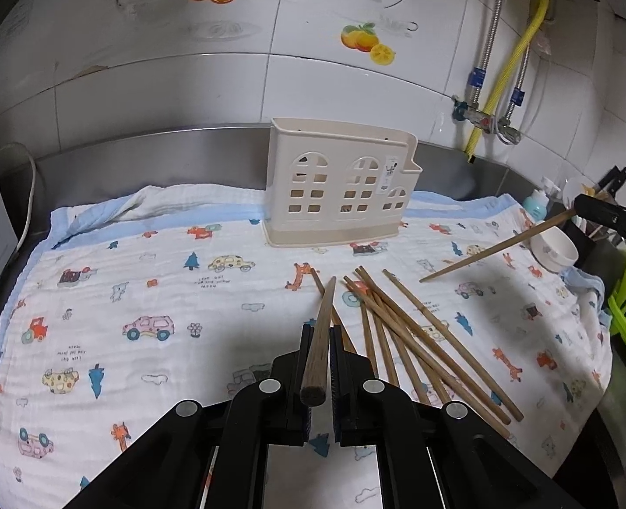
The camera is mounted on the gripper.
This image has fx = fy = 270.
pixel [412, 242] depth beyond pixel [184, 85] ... 9 cm
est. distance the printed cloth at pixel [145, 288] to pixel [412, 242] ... 35 cm
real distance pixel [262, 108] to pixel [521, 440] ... 52 cm
